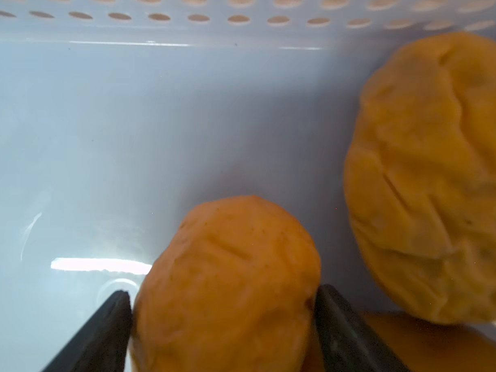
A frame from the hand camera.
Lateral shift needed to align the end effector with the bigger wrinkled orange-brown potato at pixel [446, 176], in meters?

The left/right gap between the gripper fingers and the bigger wrinkled orange-brown potato at pixel [446, 176] measures 0.062 meters to the right.

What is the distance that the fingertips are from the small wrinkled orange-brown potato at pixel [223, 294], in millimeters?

The straight-line distance between the gripper tips and the small wrinkled orange-brown potato at pixel [223, 294] is 24 millimeters.

